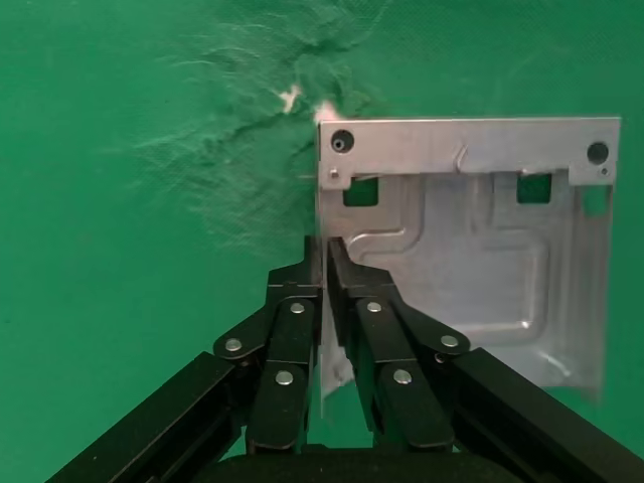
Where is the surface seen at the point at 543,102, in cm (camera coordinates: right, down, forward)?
(9.5, -6.0, 19.3)

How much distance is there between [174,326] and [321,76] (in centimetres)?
12.6

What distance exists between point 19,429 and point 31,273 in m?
0.075

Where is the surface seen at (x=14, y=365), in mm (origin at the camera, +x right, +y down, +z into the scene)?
(-139, 56, 190)

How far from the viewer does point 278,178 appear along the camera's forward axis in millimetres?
188

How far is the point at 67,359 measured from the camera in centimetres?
19.1

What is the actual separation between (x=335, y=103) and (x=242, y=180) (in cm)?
5.1

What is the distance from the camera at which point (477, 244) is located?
6.69 inches

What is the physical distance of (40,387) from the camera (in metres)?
0.192

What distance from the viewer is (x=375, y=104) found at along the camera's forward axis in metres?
0.187

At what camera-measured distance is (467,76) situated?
18.9cm

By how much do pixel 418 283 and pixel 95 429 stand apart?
0.530 feet

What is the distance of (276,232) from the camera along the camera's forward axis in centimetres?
19.1

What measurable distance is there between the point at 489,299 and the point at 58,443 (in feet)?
0.665

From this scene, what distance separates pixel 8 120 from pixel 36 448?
14.9 centimetres

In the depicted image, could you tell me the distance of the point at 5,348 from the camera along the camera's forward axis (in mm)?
188

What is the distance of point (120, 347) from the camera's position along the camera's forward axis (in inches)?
7.59

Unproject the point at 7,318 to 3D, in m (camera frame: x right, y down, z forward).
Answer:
(-0.140, 0.034, 0.186)
